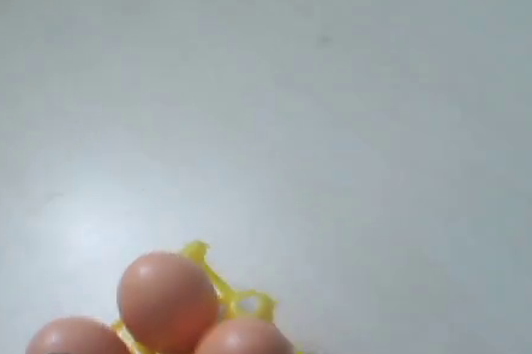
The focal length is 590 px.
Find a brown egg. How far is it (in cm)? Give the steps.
Location: (167, 295)
Edge pixels: (135, 338), (196, 264)
Size in the image = sqrt((196 - 135)^2 + (338 - 264)^2) = 96 px
Physical size ≈ 4.2 cm
Distance = focal length * physical size / size in the image = 590 * 4.2 / 96 = 25.8 cm
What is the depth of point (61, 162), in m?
0.38
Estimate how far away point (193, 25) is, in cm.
42.2
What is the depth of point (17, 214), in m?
0.37
